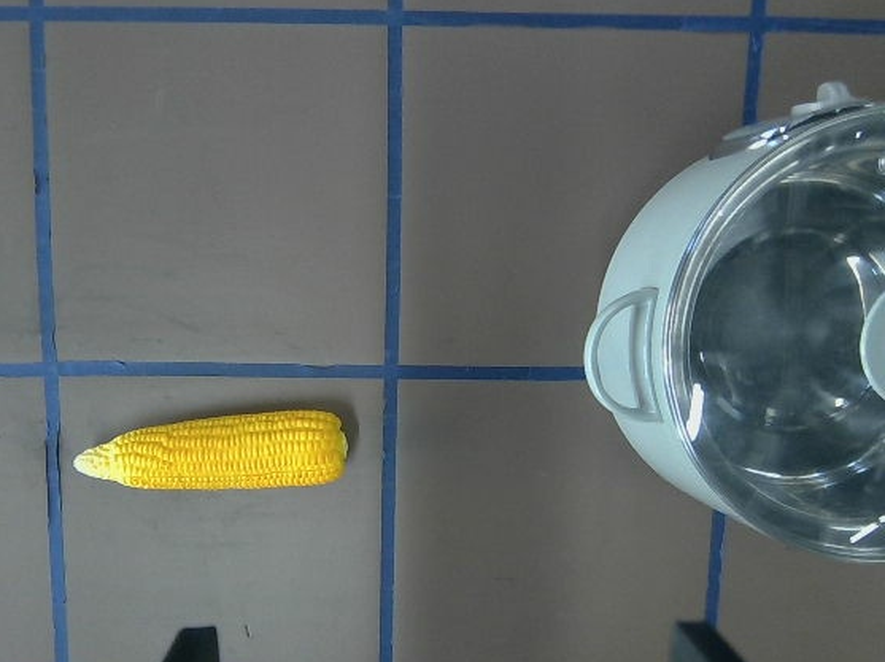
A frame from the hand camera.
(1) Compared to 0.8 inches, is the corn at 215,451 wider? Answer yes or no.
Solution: Yes
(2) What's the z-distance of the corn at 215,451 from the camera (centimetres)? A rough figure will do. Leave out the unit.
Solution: 48
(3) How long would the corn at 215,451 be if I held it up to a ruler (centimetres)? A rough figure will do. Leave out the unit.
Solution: 19
